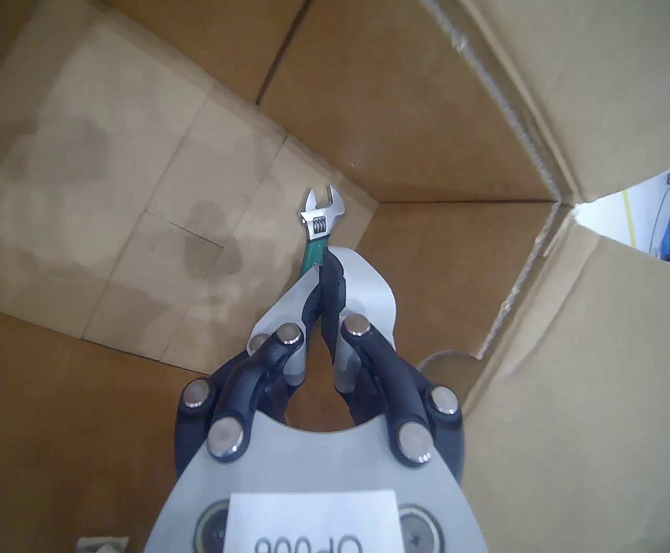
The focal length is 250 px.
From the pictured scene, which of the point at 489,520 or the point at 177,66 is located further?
the point at 177,66

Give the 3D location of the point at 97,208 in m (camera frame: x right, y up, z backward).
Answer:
(-0.159, 0.041, -0.169)

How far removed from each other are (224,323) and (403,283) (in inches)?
6.14

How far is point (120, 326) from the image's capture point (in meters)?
0.190

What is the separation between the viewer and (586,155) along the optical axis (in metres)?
0.097

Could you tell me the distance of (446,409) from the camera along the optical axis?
66 mm

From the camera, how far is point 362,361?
8.2 centimetres

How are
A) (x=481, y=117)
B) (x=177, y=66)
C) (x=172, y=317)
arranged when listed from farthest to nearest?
(x=172, y=317)
(x=177, y=66)
(x=481, y=117)

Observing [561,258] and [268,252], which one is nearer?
[561,258]

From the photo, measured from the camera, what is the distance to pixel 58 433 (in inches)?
4.48

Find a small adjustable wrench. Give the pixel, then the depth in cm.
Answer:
(321, 218), 22.7 cm

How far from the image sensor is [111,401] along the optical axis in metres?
0.149

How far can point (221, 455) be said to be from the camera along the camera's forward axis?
53 millimetres

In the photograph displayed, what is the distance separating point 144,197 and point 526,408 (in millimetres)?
265

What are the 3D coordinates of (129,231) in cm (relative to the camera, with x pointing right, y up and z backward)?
(-14.3, 2.6, -18.0)

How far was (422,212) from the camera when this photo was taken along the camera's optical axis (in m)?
0.195

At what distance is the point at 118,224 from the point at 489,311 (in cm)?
24.4
